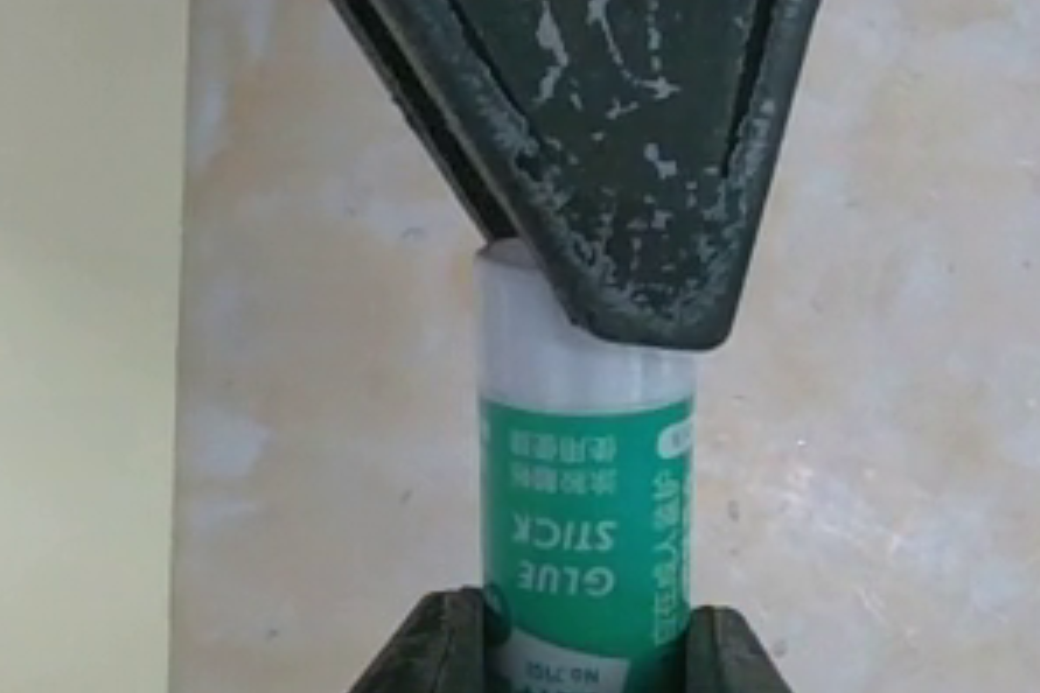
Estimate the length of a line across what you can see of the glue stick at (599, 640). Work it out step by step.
Real size ≈ 1.7 cm
Opposite edges: (487, 643), (676, 639)
Size in pixels = sqrt((676 - 487)^2 + (643 - 639)^2) = 189 px
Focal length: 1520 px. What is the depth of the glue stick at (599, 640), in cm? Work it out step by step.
Depth = focal length * real size / size in pixels = 1520 * 1.7 / 189 = 13.7 cm
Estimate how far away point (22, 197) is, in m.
0.27
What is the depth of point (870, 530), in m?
0.29
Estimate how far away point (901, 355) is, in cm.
28.4
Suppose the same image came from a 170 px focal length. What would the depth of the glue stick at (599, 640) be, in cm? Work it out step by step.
Depth = focal length * real size / size in pixels = 170 * 1.7 / 189 = 1.5 cm
